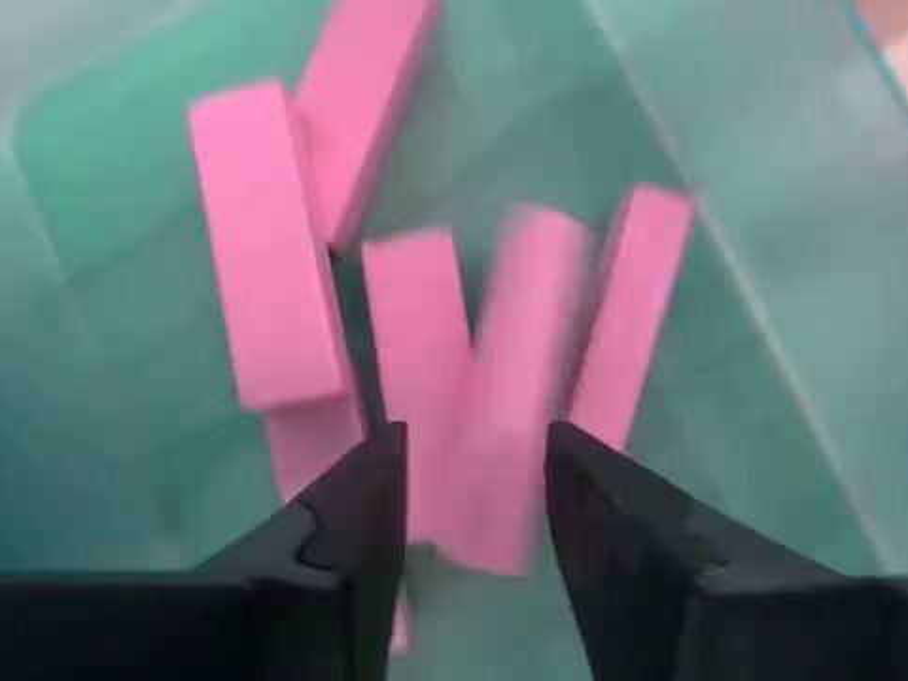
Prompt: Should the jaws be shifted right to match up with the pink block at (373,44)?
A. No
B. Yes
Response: A

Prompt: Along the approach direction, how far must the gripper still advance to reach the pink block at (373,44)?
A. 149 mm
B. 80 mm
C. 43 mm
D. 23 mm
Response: B

